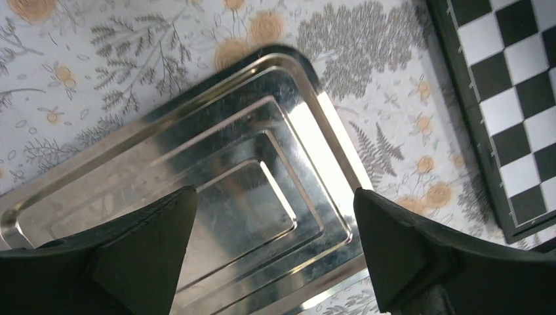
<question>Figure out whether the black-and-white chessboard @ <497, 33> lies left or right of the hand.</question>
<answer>Right.</answer>
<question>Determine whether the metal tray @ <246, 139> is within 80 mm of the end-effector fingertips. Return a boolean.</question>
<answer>False</answer>
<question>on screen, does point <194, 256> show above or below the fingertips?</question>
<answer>Below.</answer>
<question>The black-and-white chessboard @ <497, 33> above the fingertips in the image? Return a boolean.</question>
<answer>True.</answer>
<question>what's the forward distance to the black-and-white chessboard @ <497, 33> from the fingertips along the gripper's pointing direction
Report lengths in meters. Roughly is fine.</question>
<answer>About 0.17 m.</answer>
